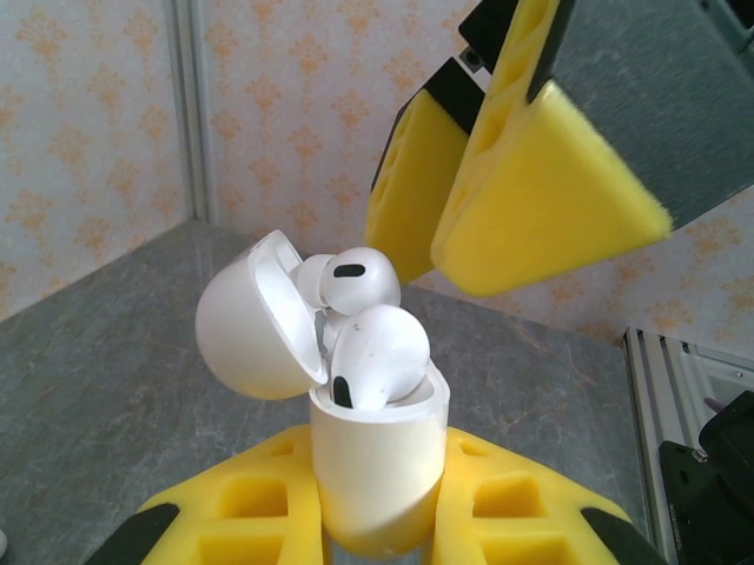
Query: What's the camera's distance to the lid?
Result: ~59 millimeters.
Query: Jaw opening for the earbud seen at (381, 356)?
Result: ~14 millimeters.
